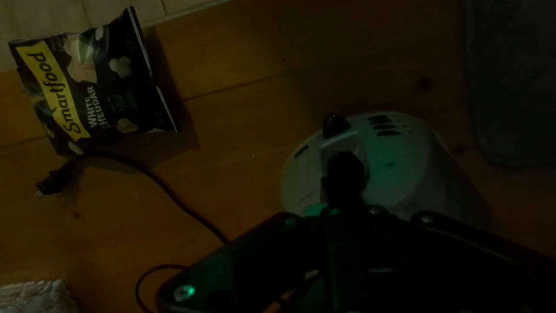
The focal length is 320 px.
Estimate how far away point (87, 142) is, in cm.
32.9
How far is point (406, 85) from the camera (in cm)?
30.9
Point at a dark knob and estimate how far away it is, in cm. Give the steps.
Pixel: (336, 125)
Endpoints: (323, 129), (345, 119)
Apparent span = √((345 - 323)² + (129 - 119)²) = 24 px
Real span ≈ 2.0 cm
Depth = focal length × real span / apparent span = 320 × 2.0 / 24 = 26.7 cm
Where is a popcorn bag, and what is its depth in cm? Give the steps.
Pixel: (85, 74)
Endpoints: (33, 103), (150, 69)
Apparent span = √((150 - 33)² + (103 - 69)²) = 122 px
Real span ≈ 12.6 cm
Depth = focal length × real span / apparent span = 320 × 12.6 / 122 = 33.0 cm
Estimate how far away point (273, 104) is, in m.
0.333
